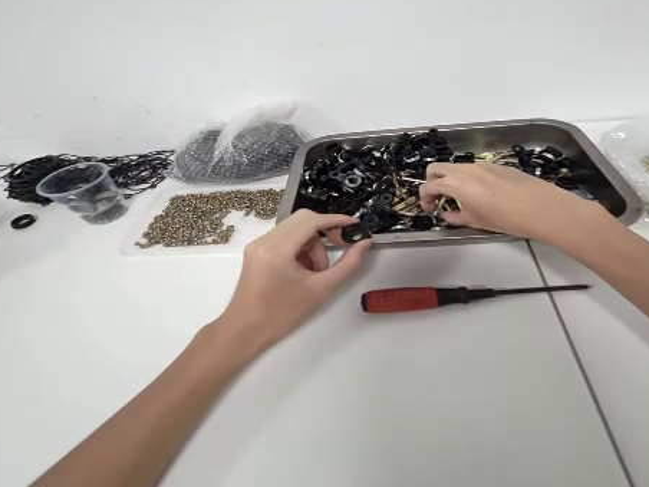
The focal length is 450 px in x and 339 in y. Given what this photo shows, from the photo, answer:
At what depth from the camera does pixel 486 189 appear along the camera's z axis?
12.89 inches

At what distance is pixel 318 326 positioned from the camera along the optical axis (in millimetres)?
365

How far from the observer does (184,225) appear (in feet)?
1.628

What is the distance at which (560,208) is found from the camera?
30.2 cm

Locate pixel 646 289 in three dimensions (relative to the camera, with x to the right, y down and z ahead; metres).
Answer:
(0.199, 0.037, 0.279)

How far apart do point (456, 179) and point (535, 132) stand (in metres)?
0.207

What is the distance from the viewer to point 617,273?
286mm

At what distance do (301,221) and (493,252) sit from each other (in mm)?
183

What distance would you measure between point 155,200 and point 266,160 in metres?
0.148

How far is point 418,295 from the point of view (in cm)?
35.7

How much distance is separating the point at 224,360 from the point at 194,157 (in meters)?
0.297

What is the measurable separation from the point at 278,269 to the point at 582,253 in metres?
0.202

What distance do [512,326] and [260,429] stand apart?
0.188 meters

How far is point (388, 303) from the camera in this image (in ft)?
1.190

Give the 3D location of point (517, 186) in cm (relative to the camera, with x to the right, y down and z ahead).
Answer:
(14.4, -5.5, 31.9)

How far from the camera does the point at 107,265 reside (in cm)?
47.3

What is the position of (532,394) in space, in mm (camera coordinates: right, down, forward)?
(132, 120, 314)

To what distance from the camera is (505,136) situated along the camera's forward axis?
1.666 feet
